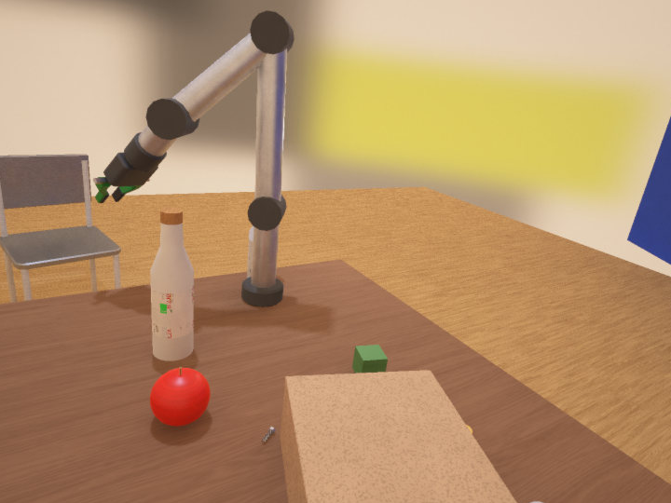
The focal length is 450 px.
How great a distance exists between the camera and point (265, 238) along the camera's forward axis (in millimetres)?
855

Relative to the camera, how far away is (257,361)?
2.373 ft

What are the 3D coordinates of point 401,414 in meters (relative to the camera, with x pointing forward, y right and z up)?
(0.501, 0.073, -0.181)

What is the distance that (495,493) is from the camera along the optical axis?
41.4cm

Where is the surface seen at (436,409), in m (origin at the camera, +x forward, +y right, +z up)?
(0.516, 0.116, -0.181)

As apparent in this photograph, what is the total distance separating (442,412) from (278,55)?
597mm

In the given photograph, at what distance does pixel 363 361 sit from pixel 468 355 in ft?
0.754

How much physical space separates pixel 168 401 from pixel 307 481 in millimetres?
225

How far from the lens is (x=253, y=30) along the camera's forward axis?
722 millimetres

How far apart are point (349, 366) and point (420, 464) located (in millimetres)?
306

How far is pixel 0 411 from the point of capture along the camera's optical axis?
0.573m

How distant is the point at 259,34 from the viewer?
0.724 m

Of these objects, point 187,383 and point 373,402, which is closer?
point 373,402

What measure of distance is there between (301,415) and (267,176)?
0.460 m

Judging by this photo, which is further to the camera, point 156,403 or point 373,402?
point 156,403

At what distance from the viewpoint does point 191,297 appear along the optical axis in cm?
69.1

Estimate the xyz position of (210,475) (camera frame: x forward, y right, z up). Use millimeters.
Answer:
(515, -140, -252)

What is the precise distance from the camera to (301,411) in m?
0.490

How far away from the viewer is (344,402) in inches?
20.07

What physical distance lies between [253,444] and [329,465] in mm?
172
